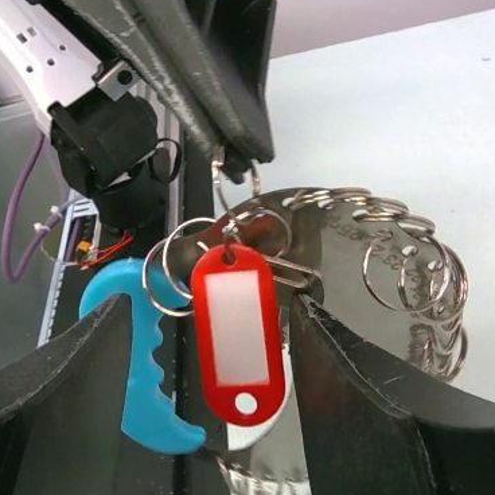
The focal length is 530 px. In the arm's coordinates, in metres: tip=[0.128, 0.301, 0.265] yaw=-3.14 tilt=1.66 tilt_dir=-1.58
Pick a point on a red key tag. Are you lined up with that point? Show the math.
Red key tag: at (238, 330)
Going straight down, the gripper lands at: (208, 304)
Gap right in the image ≈ 0.009 m
Gap up in the image ≈ -0.013 m
Image right, in the arm's axes = (cos(yaw), sin(yaw)) = (cos(-3.14), sin(-3.14)) = (-1.000, -0.002)
Image up, in the arm's axes = (-sin(yaw), cos(yaw)) = (0.002, -1.000)
Move = gap right × image right + gap up × image up = 0.009 × (-1.000, -0.002) + (-0.013) × (0.002, -1.000) = (-0.009, 0.013) m
Target = tip + move = (0.128, 0.301) + (-0.009, 0.013) = (0.119, 0.314) m
Distance to move = √((-0.009)² + 0.013²) = 0.016 m
Lined up (within 0.02 m)? 0.016 < 0.02, so yes
